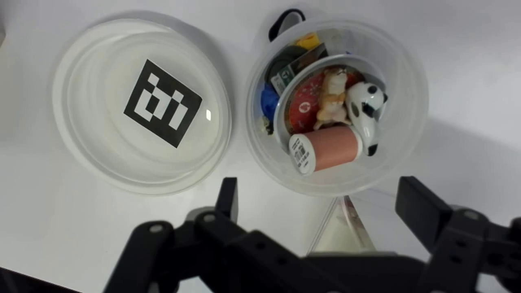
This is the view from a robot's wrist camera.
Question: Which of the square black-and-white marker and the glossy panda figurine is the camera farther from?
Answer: The square black-and-white marker

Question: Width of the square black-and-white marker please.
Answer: 0.06 metres

